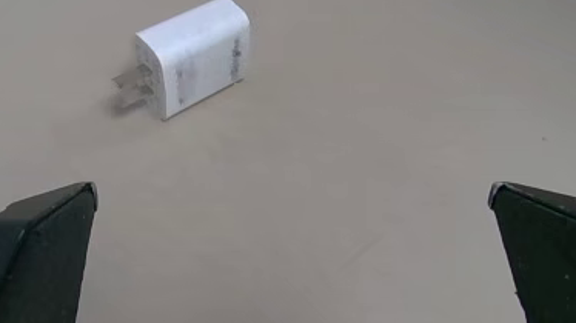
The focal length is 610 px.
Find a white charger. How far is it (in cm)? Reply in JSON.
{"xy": [191, 56], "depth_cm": 22.5}
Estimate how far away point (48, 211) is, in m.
0.081
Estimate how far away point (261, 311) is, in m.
0.188
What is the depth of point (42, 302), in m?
0.076
